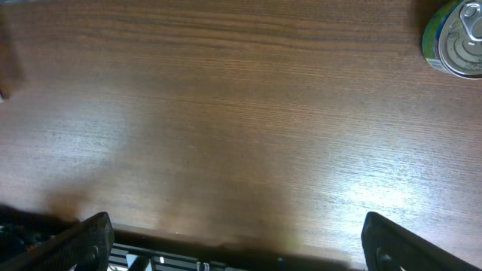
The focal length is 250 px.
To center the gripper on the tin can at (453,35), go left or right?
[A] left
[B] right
B
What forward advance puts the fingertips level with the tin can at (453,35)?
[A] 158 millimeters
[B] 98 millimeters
A
